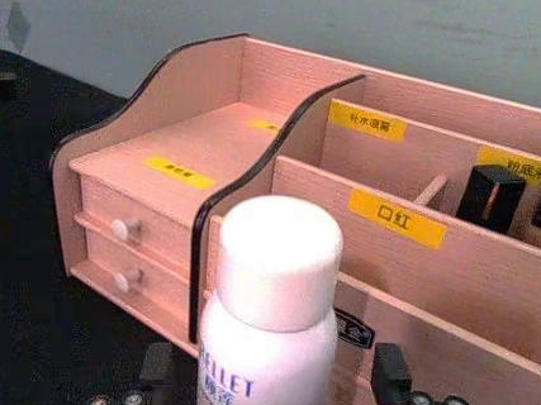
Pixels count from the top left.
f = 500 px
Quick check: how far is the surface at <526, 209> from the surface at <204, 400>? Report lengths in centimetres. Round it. 20 cm
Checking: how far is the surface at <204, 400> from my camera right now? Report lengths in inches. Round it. 6 in
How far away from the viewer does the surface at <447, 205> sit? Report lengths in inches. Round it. 12 in
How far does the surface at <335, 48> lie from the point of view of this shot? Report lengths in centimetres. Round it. 45 cm
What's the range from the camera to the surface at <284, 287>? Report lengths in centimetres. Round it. 13 cm
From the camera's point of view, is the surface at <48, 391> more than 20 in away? No
